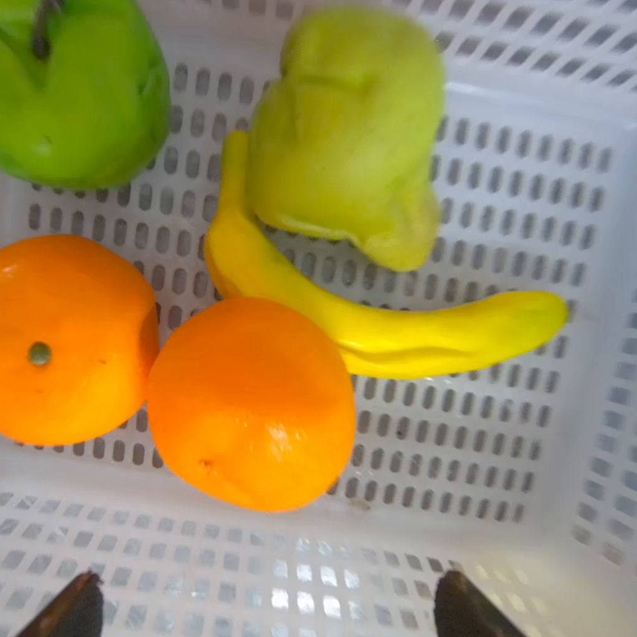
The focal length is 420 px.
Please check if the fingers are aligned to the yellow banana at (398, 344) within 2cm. No
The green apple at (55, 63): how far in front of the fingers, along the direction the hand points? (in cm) Around 8.4cm to go.
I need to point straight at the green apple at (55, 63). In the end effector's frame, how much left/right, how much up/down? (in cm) Move 6.4cm left and 10.6cm up.
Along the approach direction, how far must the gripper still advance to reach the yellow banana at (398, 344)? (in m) That'd be 0.086m.
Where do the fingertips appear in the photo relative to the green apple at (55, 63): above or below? In the photo, the fingertips are below the green apple at (55, 63).
